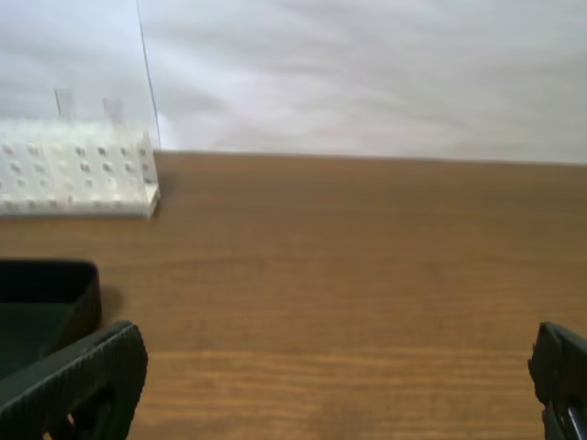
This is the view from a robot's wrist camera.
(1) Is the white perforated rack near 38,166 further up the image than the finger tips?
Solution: Yes.
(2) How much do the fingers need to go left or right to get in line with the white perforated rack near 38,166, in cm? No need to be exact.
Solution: That's 33 centimeters to the left.
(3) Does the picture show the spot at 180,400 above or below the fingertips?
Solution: The spot at 180,400 appears below the fingertips in the picture.
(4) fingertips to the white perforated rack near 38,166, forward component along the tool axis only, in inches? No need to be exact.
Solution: Approx. 11 inches.
